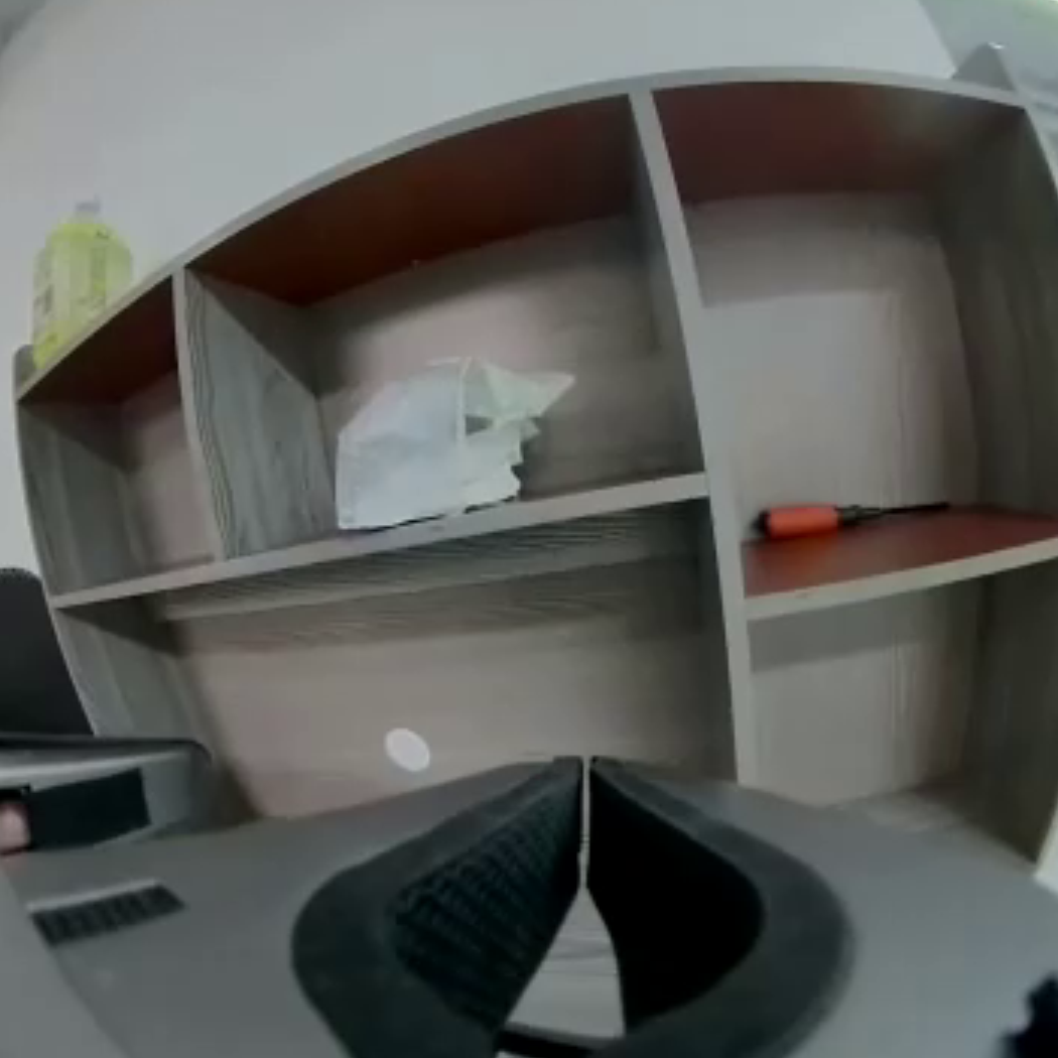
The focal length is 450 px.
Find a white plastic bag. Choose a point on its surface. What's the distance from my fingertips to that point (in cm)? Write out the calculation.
Where the fingertips would meet: pixel (560, 750), depth ≈ 10.7 cm
White plastic bag: pixel (439, 439), depth ≈ 21.4 cm
Ahead = object depth - fingertip depth = 21.4 - 10.7 = 10.7 cm
Right of the fingertips ≈ -6.6 cm
Down from the fingertips ≈ -10.0 cm
Total distance = √(ahead² + right² + down²) = √(10.7² + (-6.6)² + (-10.0)²) = 16.1 cm
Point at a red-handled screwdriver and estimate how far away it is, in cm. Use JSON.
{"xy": [790, 518], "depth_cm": 31.7}
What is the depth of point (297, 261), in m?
0.27
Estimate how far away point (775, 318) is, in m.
0.31
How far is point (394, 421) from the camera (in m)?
0.21
